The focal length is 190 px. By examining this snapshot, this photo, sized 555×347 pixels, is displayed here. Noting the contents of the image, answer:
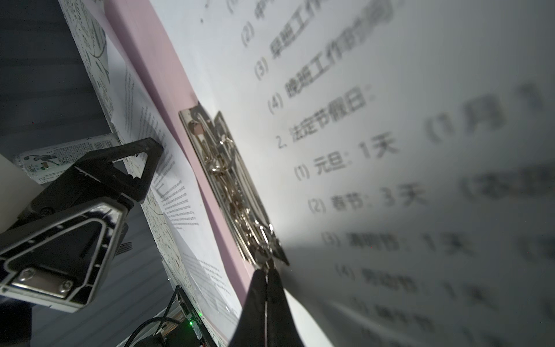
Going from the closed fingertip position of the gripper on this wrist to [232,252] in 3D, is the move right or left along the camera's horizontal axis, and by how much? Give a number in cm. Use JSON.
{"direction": "left", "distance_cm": 2.3}

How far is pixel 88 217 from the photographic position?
0.387ft

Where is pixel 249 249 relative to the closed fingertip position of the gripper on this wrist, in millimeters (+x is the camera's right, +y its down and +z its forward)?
(-8, -10, 11)

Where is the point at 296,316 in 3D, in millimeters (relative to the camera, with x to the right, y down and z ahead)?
(15, 71, 100)

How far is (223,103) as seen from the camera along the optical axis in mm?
77

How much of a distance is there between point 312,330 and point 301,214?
0.063 metres

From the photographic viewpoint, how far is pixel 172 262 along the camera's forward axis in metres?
0.442

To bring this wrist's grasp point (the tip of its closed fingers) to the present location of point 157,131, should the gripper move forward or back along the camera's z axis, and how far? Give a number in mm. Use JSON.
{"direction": "forward", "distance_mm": 72}

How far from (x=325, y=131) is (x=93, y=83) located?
0.535 metres

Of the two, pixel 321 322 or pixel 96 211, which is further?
pixel 96 211

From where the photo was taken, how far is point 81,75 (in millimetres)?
440

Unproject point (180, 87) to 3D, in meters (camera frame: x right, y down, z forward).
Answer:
(-0.046, -0.040, 0.102)

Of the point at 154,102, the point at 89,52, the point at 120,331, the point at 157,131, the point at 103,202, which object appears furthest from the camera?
the point at 120,331

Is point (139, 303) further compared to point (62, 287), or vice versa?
point (139, 303)

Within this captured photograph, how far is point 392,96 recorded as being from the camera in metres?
0.038

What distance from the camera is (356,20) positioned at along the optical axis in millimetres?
37

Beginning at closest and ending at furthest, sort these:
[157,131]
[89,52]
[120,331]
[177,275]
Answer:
[157,131] < [89,52] < [177,275] < [120,331]

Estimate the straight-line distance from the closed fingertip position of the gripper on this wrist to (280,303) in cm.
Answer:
2.5

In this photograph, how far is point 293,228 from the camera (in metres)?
0.077

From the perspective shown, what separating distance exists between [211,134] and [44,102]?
557 millimetres

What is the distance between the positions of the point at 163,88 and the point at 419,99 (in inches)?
5.19

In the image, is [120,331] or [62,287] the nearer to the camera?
[62,287]

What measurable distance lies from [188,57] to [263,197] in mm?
65

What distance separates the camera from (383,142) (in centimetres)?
4.2

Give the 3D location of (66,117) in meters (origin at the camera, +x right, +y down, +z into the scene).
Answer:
(-0.453, -0.110, 0.439)

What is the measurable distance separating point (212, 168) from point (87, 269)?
122mm

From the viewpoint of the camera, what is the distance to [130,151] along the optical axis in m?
0.175
